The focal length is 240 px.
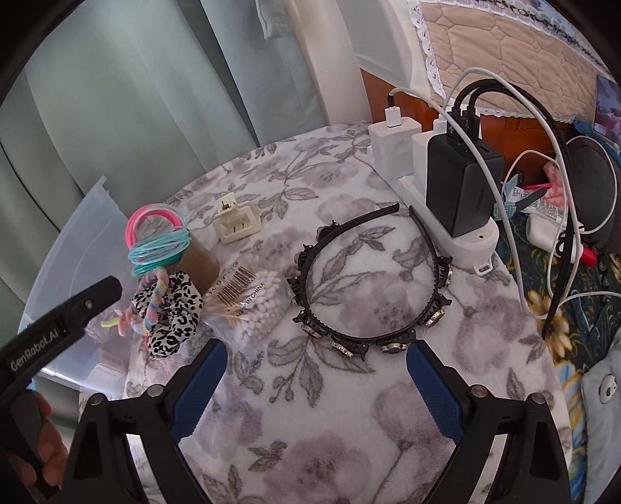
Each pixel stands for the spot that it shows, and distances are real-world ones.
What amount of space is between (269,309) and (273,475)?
12.7 cm

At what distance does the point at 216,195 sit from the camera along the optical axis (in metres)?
0.36

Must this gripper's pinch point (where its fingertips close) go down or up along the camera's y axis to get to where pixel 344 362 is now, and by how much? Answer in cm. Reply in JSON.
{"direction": "down", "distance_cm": 2.5}

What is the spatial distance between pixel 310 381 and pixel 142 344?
8.93 inches

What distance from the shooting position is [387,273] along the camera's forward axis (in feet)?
0.60

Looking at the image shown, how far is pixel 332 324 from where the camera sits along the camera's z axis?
0.574 ft

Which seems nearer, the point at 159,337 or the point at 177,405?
the point at 177,405

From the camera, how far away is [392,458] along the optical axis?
108mm

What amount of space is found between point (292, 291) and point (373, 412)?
0.11 metres

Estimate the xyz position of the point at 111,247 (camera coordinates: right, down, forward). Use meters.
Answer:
(-0.291, -0.037, 0.248)

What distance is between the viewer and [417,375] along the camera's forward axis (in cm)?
9.6

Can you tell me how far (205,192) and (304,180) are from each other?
0.21 m

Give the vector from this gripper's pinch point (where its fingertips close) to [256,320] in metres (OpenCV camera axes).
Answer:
(-0.044, -0.002, 0.040)

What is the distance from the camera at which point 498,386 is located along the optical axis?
108mm

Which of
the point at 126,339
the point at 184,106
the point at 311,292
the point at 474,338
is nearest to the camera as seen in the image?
the point at 474,338

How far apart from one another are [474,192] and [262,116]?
1.182ft

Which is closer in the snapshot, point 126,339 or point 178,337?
point 178,337

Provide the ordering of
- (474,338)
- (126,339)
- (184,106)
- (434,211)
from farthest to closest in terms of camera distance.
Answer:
1. (184,106)
2. (126,339)
3. (434,211)
4. (474,338)

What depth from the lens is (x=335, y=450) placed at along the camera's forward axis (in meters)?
0.12

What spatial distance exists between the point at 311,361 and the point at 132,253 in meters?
0.18

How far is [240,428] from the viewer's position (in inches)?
5.82

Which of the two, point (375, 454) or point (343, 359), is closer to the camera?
point (375, 454)

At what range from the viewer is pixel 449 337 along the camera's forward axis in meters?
0.14

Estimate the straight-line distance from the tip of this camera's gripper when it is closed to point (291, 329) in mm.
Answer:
58

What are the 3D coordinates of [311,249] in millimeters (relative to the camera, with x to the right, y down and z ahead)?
(-3, -21, 210)

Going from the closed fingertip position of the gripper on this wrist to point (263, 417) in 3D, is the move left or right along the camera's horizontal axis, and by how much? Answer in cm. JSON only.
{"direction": "left", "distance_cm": 3.9}

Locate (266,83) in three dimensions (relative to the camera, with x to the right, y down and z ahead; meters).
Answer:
(-0.078, -0.302, 0.284)
